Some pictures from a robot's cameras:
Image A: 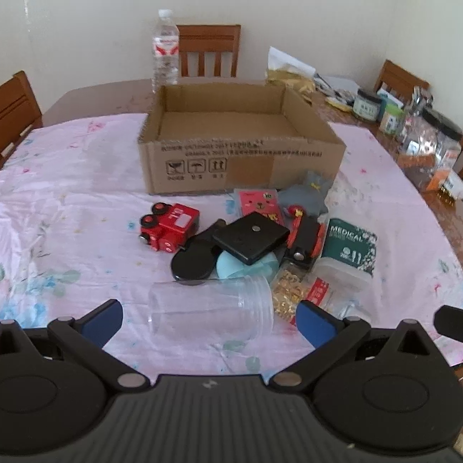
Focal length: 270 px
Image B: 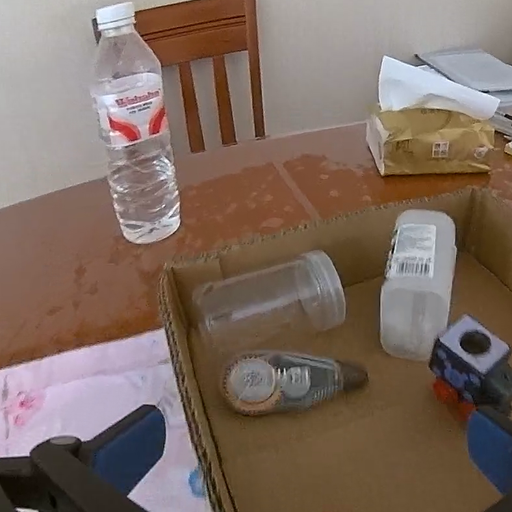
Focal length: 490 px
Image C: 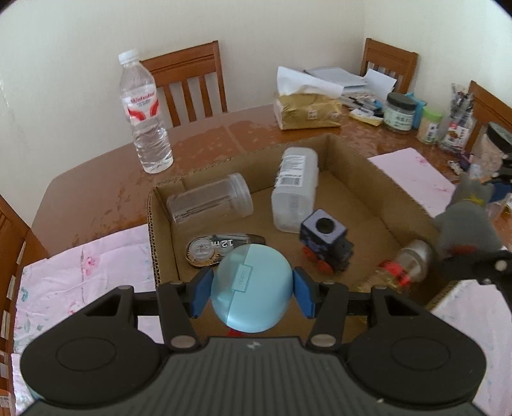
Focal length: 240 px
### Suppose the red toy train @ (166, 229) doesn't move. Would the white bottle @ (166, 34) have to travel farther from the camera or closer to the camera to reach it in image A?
closer

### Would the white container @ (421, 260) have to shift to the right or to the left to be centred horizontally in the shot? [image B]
left

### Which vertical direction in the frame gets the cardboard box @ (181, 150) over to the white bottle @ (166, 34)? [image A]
up

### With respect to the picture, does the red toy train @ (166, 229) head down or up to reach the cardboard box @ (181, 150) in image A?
up

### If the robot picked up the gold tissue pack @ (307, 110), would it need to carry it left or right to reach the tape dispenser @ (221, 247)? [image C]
left

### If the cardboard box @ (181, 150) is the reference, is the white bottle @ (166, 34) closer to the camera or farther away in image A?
farther

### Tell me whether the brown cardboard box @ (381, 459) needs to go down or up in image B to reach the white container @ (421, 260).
up

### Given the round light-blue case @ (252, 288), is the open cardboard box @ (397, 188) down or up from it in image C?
up

